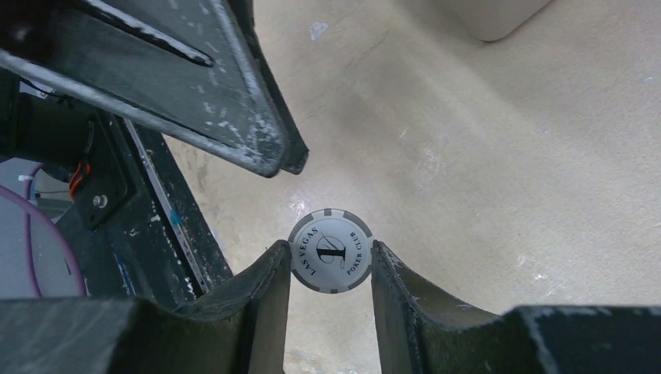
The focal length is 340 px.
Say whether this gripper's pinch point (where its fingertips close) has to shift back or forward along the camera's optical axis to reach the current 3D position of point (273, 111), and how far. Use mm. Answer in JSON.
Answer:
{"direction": "back", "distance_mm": 48}

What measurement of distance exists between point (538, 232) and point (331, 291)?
131mm

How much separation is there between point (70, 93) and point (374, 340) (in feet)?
0.684

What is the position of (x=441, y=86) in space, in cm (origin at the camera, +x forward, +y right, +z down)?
(23.3, 7.2, -7.3)

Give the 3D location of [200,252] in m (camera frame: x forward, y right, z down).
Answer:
(0.296, -0.119, 0.053)

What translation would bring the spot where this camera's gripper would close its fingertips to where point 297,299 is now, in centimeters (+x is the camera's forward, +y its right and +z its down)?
(10.4, -2.7, 5.4)

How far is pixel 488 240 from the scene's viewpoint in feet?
0.680

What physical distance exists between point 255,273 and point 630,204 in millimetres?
202

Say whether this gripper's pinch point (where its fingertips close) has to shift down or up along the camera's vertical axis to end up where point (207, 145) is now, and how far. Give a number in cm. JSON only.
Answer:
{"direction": "up", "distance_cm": 4.0}

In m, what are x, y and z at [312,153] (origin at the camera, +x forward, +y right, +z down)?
(0.266, -0.019, -0.030)

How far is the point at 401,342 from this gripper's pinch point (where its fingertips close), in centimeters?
7.3

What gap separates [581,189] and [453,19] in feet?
0.464

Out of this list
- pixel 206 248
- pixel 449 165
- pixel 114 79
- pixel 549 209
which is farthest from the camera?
pixel 206 248

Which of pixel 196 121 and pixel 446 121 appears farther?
pixel 446 121

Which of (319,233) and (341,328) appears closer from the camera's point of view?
(319,233)

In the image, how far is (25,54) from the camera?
0.294 feet

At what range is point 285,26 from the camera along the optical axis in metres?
0.296

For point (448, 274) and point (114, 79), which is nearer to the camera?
point (114, 79)

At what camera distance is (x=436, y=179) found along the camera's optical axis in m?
0.225

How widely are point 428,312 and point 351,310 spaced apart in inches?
6.88

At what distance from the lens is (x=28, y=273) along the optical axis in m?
0.373

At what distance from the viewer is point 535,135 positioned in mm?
206

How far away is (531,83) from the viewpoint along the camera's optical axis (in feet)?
0.692

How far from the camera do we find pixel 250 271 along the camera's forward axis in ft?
0.344

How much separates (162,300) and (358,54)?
0.268 metres

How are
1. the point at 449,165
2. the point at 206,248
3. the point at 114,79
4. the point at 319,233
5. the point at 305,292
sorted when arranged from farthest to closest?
the point at 206,248 → the point at 305,292 → the point at 449,165 → the point at 319,233 → the point at 114,79

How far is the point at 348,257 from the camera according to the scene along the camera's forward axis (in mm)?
149
